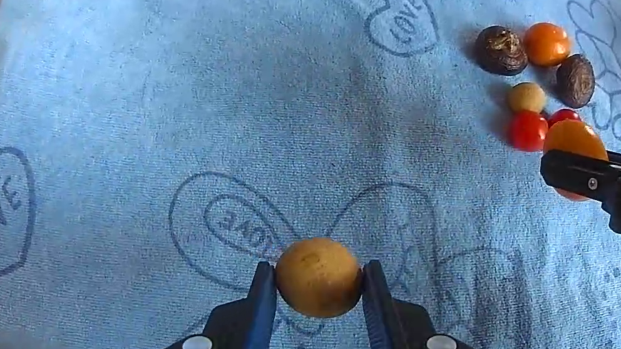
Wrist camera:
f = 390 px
<question>Let's figure out how wide the tan round fruit @ (317, 271) is. In millimeters, please.</question>
<answer>The span of the tan round fruit @ (317, 271) from edge to edge is 26 mm.</answer>
